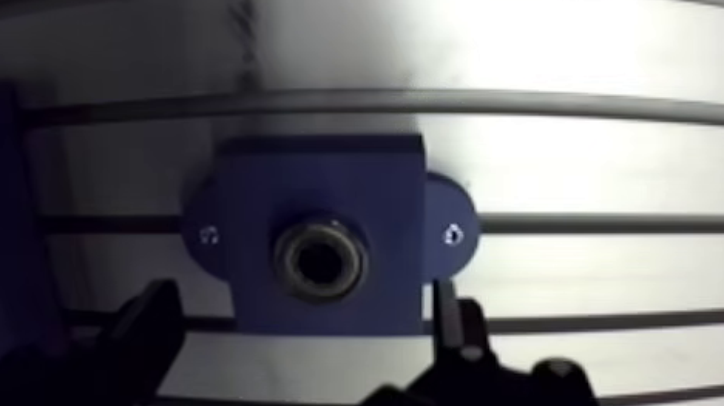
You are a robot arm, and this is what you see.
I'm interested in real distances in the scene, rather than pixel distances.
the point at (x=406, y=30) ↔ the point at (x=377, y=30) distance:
1.1 centimetres
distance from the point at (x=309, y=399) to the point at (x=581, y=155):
16.7 centimetres
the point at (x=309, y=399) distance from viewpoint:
27.3 centimetres
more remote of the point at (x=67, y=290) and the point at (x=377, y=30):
the point at (x=67, y=290)
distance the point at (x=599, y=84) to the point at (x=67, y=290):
25.4 centimetres
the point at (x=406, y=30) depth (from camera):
20.7 centimetres
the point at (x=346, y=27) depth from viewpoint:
20.8 centimetres
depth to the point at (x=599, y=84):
20.9 centimetres
